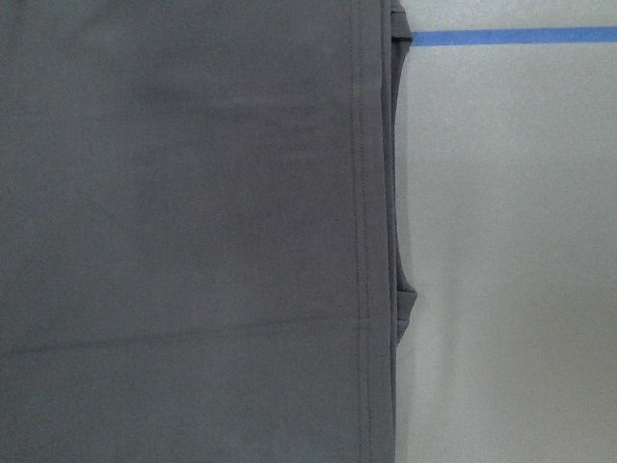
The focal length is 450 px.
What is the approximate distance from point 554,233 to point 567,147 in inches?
2.21

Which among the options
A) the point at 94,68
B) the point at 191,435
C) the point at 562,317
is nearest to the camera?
the point at 562,317

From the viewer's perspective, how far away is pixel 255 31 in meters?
0.31

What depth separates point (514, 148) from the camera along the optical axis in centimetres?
28.8

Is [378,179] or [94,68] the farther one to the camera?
[94,68]

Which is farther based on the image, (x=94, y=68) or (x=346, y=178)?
(x=94, y=68)

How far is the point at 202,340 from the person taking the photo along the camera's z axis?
1.000 ft

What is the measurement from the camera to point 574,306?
0.917 feet

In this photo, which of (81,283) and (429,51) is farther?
(81,283)

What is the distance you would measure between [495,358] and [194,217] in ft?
0.72

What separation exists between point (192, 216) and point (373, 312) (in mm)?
139

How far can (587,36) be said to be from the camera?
285 millimetres

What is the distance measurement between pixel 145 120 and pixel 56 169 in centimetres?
7.6

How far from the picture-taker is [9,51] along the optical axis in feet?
1.10

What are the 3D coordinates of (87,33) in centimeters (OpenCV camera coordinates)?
(-16.3, -14.5, 32.7)

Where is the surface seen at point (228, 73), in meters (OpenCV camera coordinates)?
(-0.057, -0.109, 0.311)

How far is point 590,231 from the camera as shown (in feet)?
0.92

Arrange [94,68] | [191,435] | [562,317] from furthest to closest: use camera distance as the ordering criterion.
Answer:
[94,68]
[191,435]
[562,317]

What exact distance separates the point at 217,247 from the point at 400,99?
15.9 cm

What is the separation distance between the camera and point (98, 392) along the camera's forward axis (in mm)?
313

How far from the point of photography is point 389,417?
0.29 m

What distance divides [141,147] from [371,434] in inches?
9.87

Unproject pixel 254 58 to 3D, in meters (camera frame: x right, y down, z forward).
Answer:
(-0.038, -0.119, 0.309)
